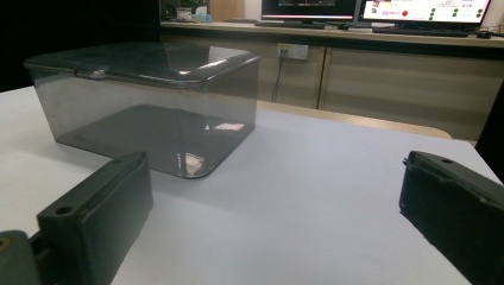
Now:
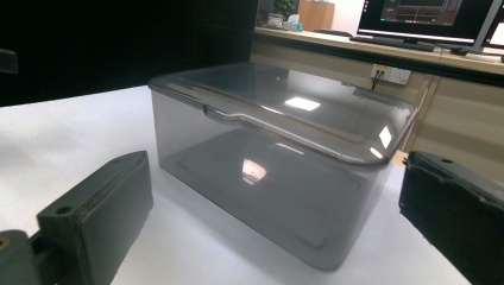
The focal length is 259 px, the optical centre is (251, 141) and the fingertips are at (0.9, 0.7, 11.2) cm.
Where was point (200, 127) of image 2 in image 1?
[85, 99]
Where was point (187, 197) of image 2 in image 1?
[83, 158]
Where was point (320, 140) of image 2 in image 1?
[161, 76]
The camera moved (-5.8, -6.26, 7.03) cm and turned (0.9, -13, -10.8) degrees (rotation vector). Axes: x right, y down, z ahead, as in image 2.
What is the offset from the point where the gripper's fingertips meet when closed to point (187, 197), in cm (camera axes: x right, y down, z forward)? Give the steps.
In image 1: (83, 158)
Lens distortion: small
Without the rotation = (83, 158) rotated by (-0.9, 13, 10.8) degrees = (156, 137)
Shift in y = 137 − 197 = -60 px
Pixels from centre = 137 − 141 = -4 px
Depth = (focal length × move down − pixels from centre × move ahead) / shift = (259 × (-6.26) − (-4) × 7.03) / (-60) = (-1621.34 − (-28.12)) / (-60) = -1593.22 / (-60) = 26.6 cm
Right of the camera = (x − centre x) × depth / focal length = (187 − 251) × 26.6 / 259 = -6.6 cm
Down from the camera = (y − centre y) × depth / focal length = (197 − 141) × 26.6 / 259 = 5.8 cm
Offset = (right, down, depth) − fingertips = (-6.6, 5.8, 26.6) − (0.9, 0.7, 11.2) = (-7.5, 5.1, 15.4) cm
Between the fingers? no
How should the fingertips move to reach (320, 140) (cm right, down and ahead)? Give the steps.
In image 1: (161, 76)
Lens distortion: small
Without the rotation = (161, 76) rotated by (-0.9, 13, 10.8) degrees = (235, 74)
Shift in x = 235 − 320 = -85 px
Pixels from centre = 235 − 251 = -16 px
Depth = (focal length × move right − pixels from centre × move ahead) / shift = (259 × (-5.8) − (-16) × 7.03) / (-85) = (-1502.2 − (-112.48)) / (-85) = -1389.72 / (-85) = 16.3 cm
Right of the camera = (x − centre x) × depth / focal length = (320 − 251) × 16.3 / 259 = 4.3 cm
Down from the camera = (y − centre y) × depth / focal length = (140 − 141) × 16.3 / 259 = -0.1 cm
Offset = (right, down, depth) − fingertips = (4.3, -0.1, 16.3) − (0.9, 0.7, 11.2) = (3.4, -0.8, 5.1) cm
Between the fingers? no
